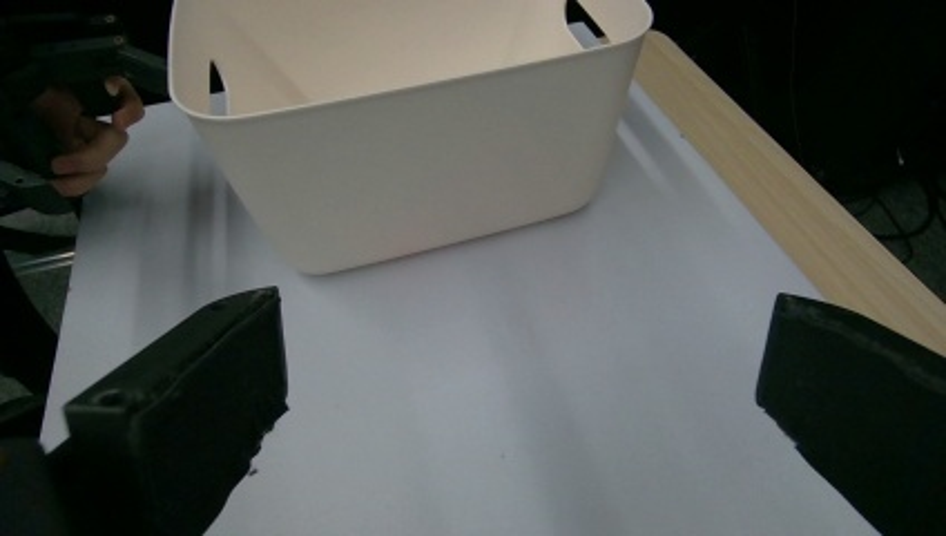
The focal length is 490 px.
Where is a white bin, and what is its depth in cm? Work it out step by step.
Location: (409, 137)
Edge pixels: (201, 137), (612, 137)
Span in pixels = 612 − 201 = 411 px
Actual span ≈ 23.5 cm
Depth = focal length × actual span / span in pixels = 490 × 23.5 / 411 = 28.0 cm
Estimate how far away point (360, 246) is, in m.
0.323
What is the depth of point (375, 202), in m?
0.293
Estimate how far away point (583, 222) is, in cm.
37.4
